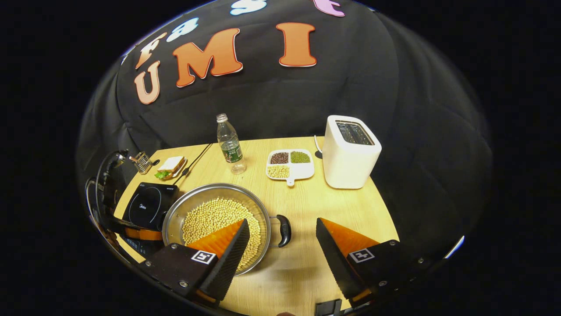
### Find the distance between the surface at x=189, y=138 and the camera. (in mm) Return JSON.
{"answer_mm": 727}

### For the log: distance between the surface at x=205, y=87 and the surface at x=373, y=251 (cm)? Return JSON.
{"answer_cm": 77.5}

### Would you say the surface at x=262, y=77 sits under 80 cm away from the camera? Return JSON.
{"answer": true}

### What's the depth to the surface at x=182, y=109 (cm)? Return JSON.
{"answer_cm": 58.2}

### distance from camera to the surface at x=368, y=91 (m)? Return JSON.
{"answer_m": 0.507}

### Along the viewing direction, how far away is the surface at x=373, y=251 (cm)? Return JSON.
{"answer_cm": 6.2}

